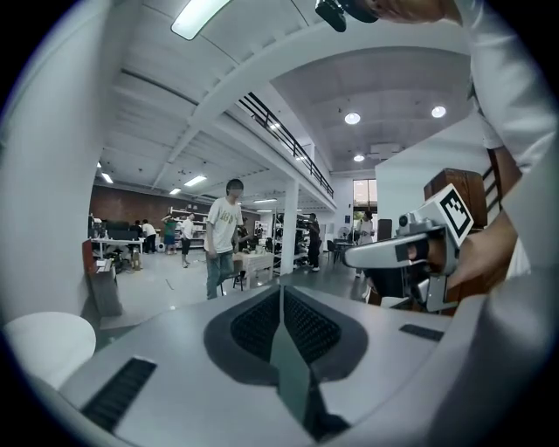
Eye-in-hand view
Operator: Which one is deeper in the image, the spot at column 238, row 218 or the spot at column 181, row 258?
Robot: the spot at column 181, row 258
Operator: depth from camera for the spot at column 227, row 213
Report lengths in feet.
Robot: approximately 5.0 feet
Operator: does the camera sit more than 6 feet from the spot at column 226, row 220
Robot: no
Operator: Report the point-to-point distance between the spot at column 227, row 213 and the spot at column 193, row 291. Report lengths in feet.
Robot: approximately 6.4 feet
